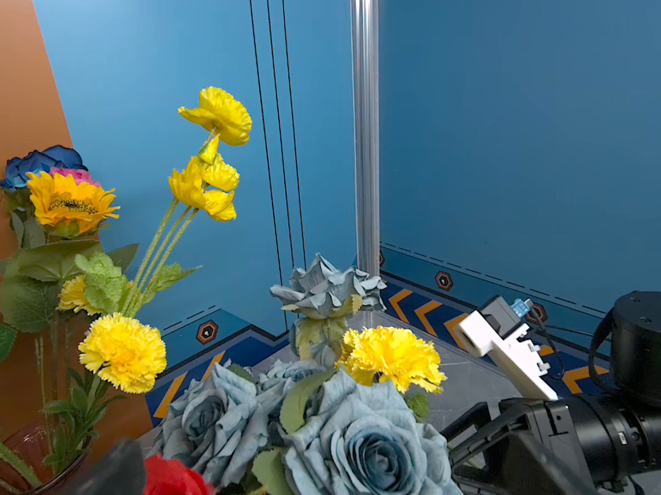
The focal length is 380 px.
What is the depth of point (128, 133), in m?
0.573
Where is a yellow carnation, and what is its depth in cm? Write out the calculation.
Location: (121, 348)
Opposite edges: (89, 330), (161, 372)
Size in the image = sqrt((161 - 89)**2 + (372 - 330)**2) = 83 px
True size ~ 6.7 cm
Distance = focal length * true size / size in the image = 380 * 6.7 / 83 = 30.7 cm
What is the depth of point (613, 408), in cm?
28.1
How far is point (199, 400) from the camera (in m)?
0.232
